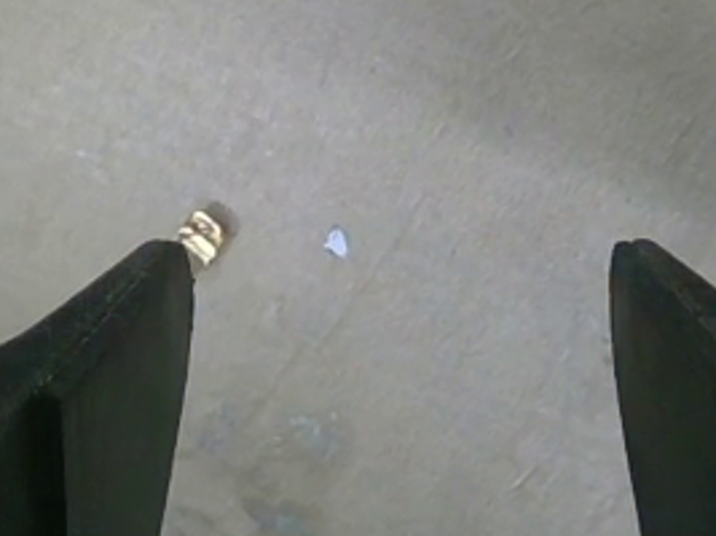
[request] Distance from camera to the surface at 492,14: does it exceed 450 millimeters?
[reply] No
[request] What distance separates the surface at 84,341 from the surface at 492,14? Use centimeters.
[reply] 13.5 centimeters
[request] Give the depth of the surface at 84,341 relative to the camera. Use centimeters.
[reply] 10.9 centimeters
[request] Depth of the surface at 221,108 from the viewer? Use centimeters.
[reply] 24.7 centimeters
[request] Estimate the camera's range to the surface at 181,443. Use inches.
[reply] 10.8 inches
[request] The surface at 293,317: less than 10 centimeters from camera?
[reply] No
